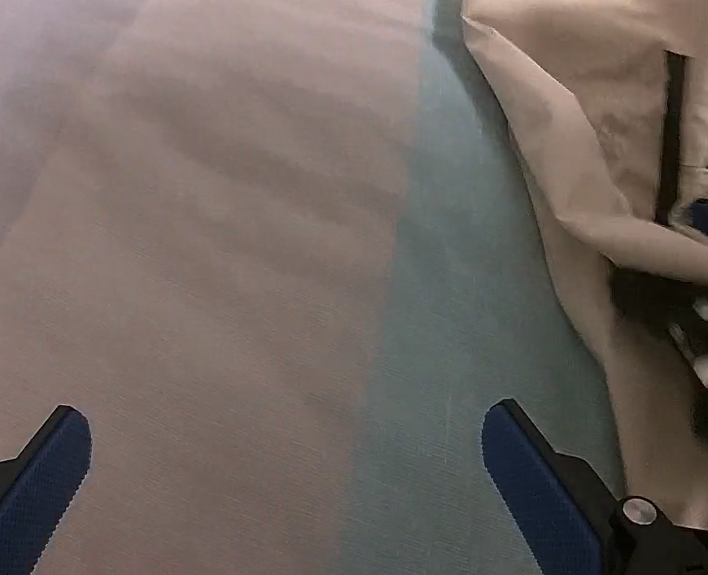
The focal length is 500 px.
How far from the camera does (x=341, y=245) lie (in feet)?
0.688

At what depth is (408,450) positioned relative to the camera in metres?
0.191

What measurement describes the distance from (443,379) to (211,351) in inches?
3.67

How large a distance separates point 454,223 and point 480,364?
63mm

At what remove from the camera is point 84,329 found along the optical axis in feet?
0.595

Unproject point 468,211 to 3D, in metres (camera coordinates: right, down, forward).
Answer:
(0.052, -0.034, 0.224)

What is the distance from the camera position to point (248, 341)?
0.192 meters

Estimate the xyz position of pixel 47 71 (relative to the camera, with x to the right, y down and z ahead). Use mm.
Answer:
(-155, -114, 209)

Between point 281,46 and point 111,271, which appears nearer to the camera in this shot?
point 111,271

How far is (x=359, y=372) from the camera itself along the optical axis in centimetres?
19.7

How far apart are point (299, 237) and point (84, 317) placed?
0.095 m

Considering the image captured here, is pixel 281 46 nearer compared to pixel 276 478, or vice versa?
pixel 276 478

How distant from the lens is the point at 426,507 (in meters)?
0.184

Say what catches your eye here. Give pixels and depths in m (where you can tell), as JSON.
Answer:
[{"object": "bed", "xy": [168, 230], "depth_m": 0.198}, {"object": "cream jacket", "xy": [573, 52]}]

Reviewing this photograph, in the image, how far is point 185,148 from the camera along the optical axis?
0.206 m

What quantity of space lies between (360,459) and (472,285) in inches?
3.43

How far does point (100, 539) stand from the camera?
0.153 m

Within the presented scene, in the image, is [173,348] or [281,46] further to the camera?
[281,46]
